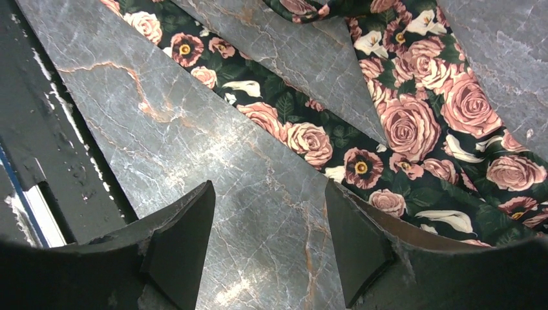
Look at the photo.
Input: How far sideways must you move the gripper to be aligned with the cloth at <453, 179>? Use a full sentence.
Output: Relative to the jaws, the side-to-side position of the cloth at <453, 179> is 10.2 centimetres to the right.
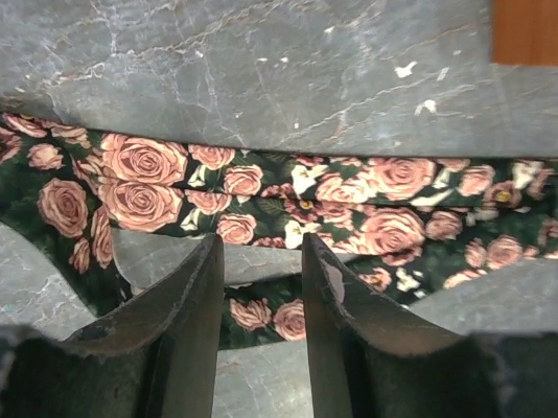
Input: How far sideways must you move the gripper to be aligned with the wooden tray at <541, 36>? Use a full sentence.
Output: Relative to the jaws, the side-to-side position of the wooden tray at <541, 36> is 13.0 centimetres to the right.
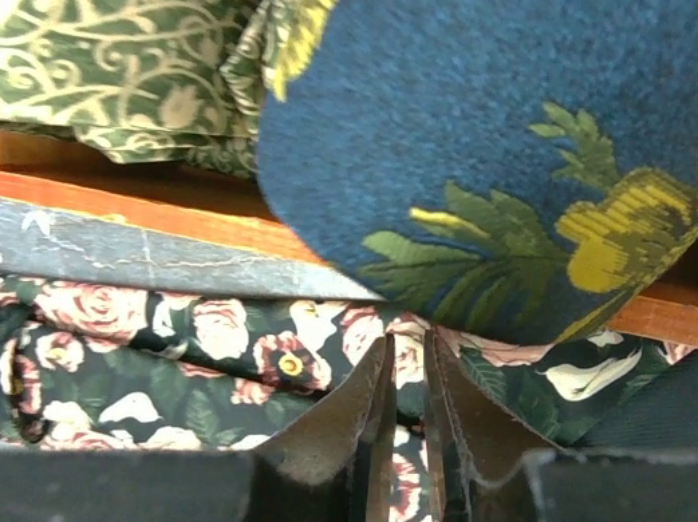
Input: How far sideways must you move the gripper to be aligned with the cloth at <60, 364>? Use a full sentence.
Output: Relative to the jaws, the side-to-side position of the cloth at <60, 364> is 11.6 centimetres to the left.
